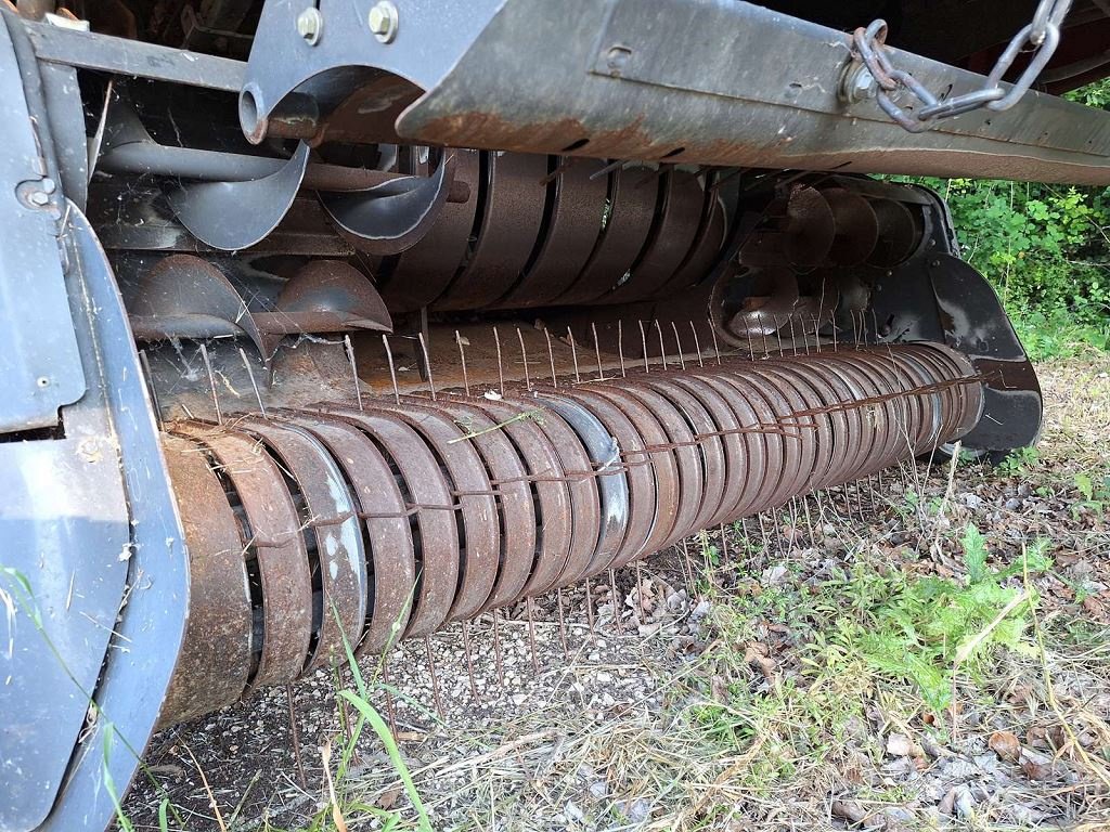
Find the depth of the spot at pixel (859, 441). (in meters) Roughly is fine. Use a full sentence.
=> Looking through the camera, the spot at pixel (859, 441) is about 2.8 m away.
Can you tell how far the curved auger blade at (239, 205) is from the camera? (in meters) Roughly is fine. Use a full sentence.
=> The estimated depth of the curved auger blade at (239, 205) from the camera is 1.9 m.
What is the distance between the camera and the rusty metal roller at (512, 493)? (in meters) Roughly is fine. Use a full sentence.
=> The distance between the lens and the rusty metal roller at (512, 493) is 1.9 m.
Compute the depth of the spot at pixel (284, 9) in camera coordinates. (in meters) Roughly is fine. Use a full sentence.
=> Measured from the camera, the spot at pixel (284, 9) is 1.4 m away.
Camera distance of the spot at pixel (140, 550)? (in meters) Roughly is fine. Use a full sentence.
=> Looking through the camera, the spot at pixel (140, 550) is about 1.5 m away.
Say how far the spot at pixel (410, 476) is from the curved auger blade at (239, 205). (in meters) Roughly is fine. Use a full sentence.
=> From the spot at pixel (410, 476) to the curved auger blade at (239, 205) it is 0.6 m.
